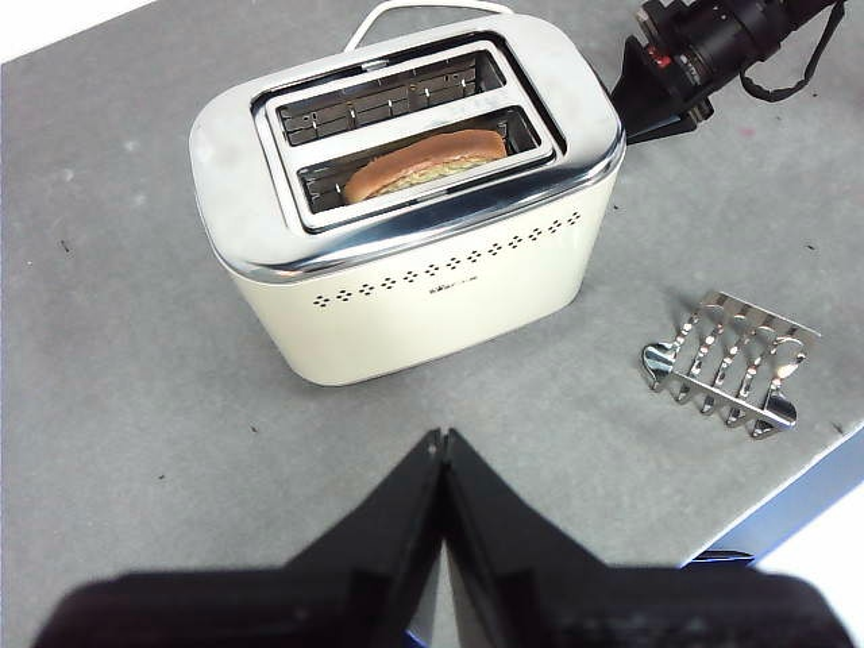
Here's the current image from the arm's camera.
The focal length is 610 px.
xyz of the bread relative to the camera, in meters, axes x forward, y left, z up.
0.348, -0.002, 0.097
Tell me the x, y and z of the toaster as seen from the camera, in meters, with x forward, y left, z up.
0.346, 0.034, 0.023
